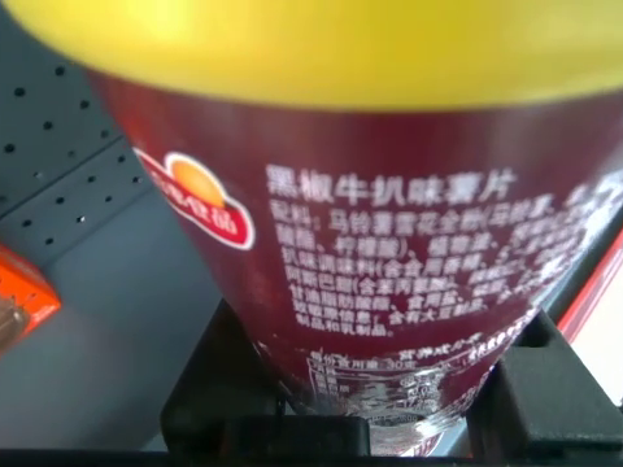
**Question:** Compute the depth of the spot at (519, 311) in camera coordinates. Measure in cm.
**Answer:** 5.3 cm or so.

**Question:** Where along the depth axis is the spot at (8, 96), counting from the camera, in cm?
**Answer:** Maybe 24.1 cm.

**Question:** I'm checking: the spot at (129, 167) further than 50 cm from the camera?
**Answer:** No.

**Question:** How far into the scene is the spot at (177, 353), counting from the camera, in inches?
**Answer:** 10.6 in or so.

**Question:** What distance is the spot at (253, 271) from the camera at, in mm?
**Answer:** It's roughly 48 mm from the lens.

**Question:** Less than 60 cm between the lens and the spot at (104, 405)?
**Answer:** Yes.

